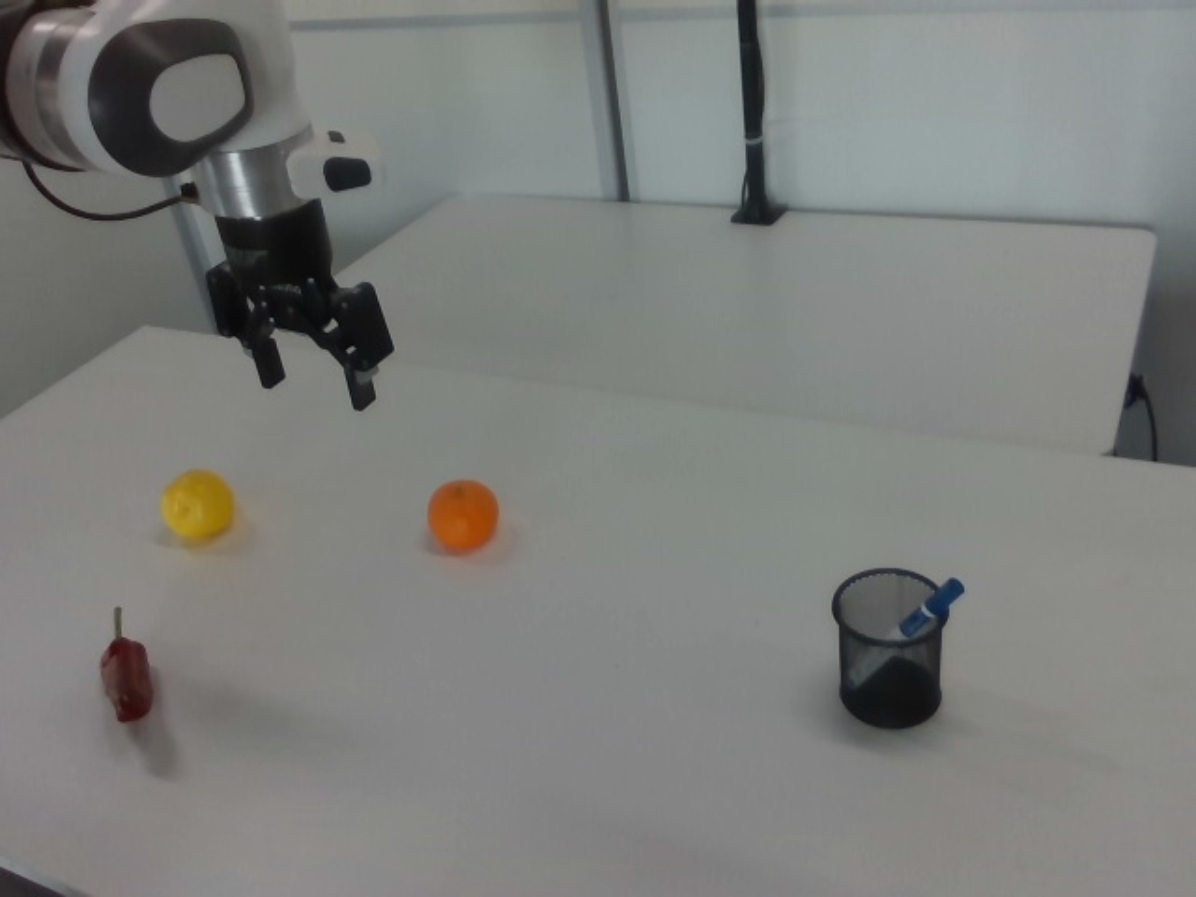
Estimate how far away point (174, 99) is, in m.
0.67
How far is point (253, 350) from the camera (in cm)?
90.7
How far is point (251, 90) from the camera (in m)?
0.73
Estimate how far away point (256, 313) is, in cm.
86.7
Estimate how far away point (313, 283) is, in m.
0.83
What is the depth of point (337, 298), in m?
0.83
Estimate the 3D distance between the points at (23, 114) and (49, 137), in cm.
2.0
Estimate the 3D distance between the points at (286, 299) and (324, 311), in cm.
3.3
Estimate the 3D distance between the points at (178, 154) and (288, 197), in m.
0.11
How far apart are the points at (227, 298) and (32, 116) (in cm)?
22.9
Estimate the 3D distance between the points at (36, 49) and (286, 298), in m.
0.24
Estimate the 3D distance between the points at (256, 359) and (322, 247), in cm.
13.2
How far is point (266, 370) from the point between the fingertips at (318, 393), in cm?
4.7
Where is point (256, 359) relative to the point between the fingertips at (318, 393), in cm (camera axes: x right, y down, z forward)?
-4.8, -2.7, -0.4
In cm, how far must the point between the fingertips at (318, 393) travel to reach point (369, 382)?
6.1
